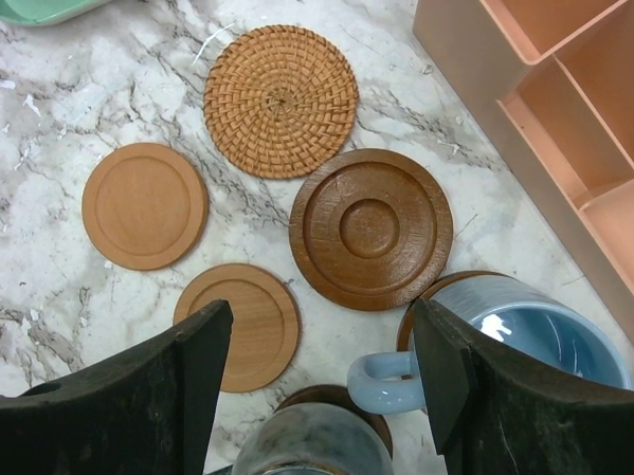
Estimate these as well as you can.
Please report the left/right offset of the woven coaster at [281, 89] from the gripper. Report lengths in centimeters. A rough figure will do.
Left 3 cm

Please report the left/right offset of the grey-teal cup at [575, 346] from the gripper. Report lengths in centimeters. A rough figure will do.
Right 14 cm

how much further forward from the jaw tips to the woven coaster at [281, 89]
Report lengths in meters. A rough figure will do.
0.19 m

